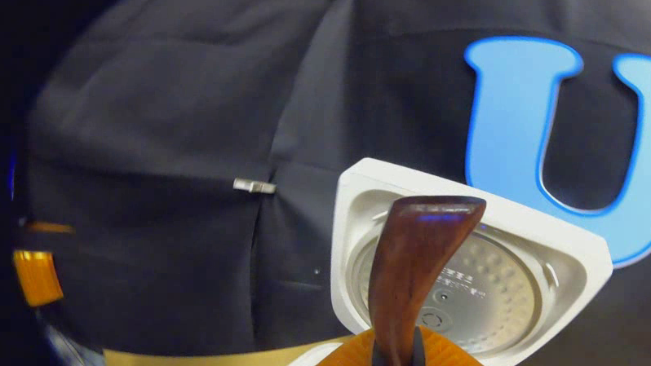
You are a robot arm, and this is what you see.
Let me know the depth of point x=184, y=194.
23.5 in.
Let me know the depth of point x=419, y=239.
3.0 in.
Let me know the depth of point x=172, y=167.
22.1 in.
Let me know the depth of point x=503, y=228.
5.2 in.
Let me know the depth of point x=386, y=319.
3.4 in.
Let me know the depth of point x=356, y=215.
8.3 in.
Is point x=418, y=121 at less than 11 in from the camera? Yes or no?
No.
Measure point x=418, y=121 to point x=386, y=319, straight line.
15.8 in.
